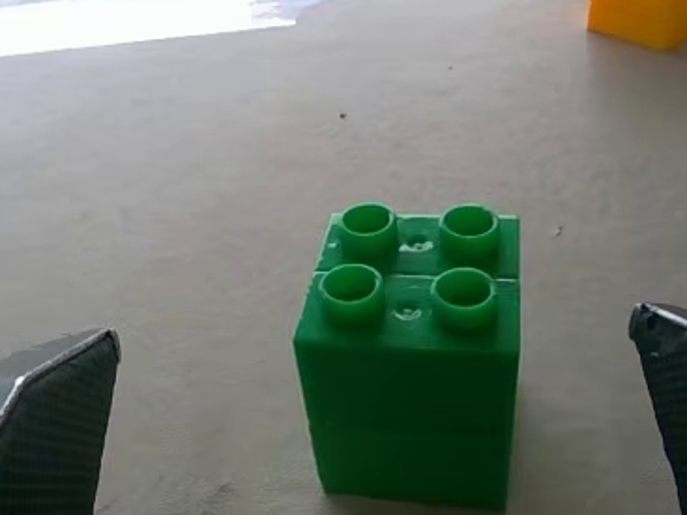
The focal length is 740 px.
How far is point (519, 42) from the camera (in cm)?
25.8
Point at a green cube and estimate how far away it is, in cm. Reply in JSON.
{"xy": [410, 351], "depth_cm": 10.7}
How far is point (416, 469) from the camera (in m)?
0.124
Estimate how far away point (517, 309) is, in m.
0.110
